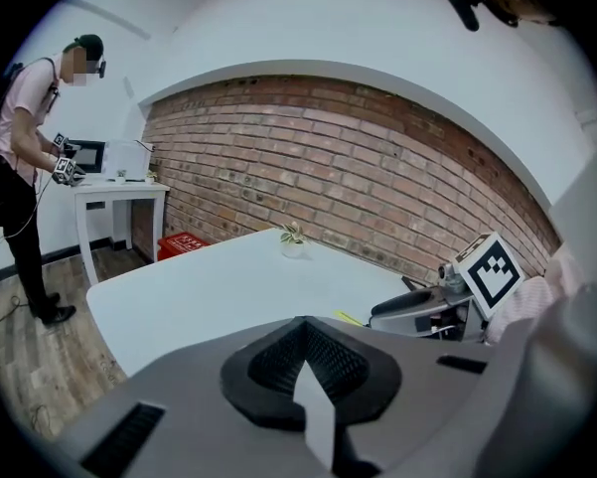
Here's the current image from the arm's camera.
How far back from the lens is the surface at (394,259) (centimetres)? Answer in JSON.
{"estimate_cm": 54.0}

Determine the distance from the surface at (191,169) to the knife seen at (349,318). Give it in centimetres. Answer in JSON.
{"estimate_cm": 101.3}

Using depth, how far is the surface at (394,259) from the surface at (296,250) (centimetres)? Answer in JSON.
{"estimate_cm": 43.1}

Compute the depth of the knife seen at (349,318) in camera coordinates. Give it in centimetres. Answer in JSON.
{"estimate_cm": 21.8}

